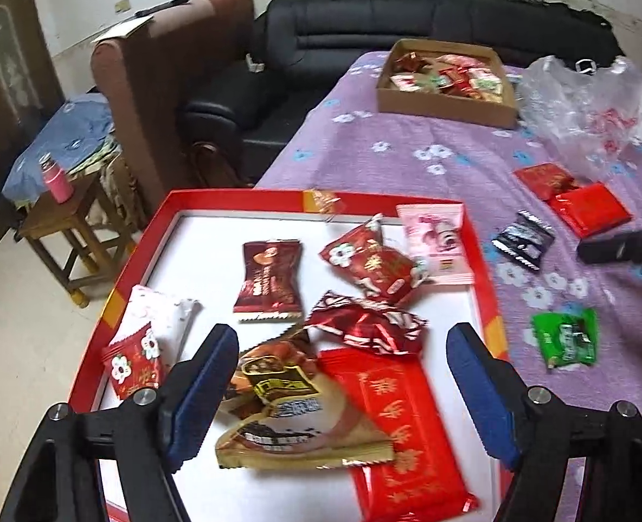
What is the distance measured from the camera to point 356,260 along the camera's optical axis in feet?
0.72

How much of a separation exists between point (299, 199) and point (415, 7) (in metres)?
1.39

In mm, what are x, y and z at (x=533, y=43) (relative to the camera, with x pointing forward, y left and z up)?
(1024, -938, 957)

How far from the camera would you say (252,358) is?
6.14 inches

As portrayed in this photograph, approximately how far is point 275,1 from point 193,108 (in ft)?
2.35

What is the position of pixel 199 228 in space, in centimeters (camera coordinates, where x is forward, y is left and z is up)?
(28.5, 10.9, 2.8)

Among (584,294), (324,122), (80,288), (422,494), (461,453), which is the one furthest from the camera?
(80,288)

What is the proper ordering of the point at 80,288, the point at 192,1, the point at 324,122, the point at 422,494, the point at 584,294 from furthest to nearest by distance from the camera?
the point at 80,288 → the point at 192,1 → the point at 324,122 → the point at 584,294 → the point at 422,494

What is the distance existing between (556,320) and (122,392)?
0.963 feet

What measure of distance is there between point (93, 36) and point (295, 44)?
6.025 feet

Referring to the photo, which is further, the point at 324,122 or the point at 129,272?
the point at 324,122

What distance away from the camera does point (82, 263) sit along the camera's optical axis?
1326mm

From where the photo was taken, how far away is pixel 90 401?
170 mm

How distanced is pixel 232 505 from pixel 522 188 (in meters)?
0.37

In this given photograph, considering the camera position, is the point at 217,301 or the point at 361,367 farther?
the point at 217,301

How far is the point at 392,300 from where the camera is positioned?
0.21 meters

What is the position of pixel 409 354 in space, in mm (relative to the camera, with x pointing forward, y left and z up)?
(184, -50, -55)

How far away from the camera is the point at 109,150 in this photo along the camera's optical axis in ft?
4.05

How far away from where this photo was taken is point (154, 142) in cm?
110.5

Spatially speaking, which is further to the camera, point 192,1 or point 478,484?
point 192,1

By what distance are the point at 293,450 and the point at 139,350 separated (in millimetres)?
117

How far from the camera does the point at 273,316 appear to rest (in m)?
0.21

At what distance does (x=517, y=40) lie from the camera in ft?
3.42
